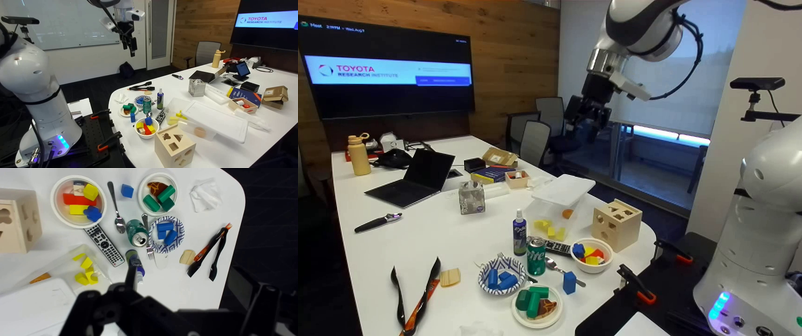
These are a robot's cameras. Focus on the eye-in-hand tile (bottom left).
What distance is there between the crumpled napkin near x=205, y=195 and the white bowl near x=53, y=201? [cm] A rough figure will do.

50 cm

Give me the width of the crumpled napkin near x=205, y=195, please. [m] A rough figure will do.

0.11 m

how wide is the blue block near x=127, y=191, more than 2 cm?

yes

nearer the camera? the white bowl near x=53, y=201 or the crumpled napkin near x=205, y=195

the white bowl

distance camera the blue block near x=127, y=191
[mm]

547 mm

